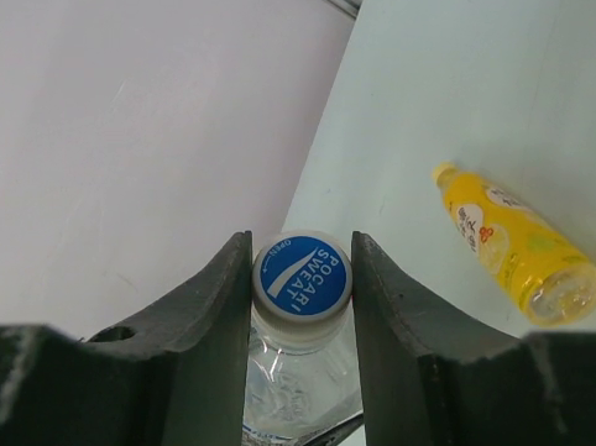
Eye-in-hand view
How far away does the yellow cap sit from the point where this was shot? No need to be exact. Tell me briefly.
I'd say 552 millimetres.
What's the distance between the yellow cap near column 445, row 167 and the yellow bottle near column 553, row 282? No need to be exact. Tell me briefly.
~209 millimetres
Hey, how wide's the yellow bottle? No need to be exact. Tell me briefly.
Probably around 64 millimetres.
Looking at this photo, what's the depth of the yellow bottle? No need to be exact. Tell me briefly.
I'd say 370 millimetres.
